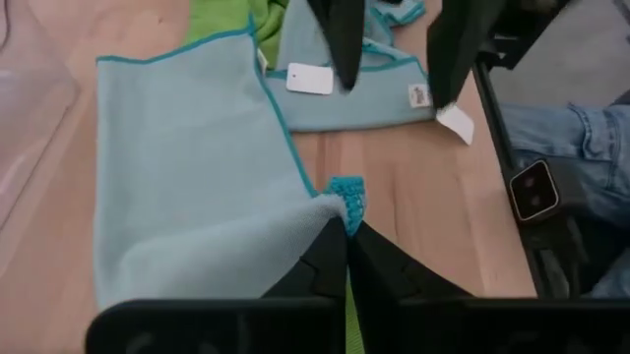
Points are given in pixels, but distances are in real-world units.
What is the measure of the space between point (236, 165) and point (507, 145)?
277 mm

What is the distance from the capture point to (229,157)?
0.983 ft

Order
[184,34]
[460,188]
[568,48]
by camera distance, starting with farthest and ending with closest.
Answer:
[568,48], [184,34], [460,188]

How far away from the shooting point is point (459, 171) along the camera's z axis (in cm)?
31.4

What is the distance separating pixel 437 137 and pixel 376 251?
28.4 centimetres

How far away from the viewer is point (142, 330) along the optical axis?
0.036 m

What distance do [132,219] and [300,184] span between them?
0.478ft

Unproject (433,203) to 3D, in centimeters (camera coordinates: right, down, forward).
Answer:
(10.8, 2.1, 29.5)

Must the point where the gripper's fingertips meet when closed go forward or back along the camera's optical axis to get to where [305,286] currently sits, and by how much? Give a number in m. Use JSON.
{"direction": "back", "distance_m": 0.048}

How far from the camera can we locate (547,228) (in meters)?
0.257

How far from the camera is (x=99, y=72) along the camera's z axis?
1.119 feet

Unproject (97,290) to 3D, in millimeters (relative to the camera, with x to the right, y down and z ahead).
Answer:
(-165, 83, 236)

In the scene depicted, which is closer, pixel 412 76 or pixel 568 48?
pixel 412 76

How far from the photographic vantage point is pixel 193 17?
36.9cm

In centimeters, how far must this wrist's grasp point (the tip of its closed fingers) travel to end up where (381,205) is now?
18.7

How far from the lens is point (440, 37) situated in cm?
15.7

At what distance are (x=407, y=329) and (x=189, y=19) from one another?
1.366 ft

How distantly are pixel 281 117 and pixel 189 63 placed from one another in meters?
0.127

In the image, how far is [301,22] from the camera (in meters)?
0.377

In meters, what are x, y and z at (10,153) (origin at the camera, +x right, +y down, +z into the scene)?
(-0.281, -0.024, 0.288)

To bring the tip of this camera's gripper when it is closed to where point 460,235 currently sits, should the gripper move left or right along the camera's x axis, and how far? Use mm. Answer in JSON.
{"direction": "right", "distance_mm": 116}

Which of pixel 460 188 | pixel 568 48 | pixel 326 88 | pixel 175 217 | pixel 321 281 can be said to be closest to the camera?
pixel 321 281

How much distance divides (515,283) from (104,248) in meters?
0.337

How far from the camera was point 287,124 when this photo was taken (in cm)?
31.9

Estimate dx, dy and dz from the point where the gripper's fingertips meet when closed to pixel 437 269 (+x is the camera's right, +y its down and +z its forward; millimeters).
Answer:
(90, 56, 155)

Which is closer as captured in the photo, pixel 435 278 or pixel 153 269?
pixel 435 278

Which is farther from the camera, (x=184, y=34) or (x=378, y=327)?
(x=184, y=34)
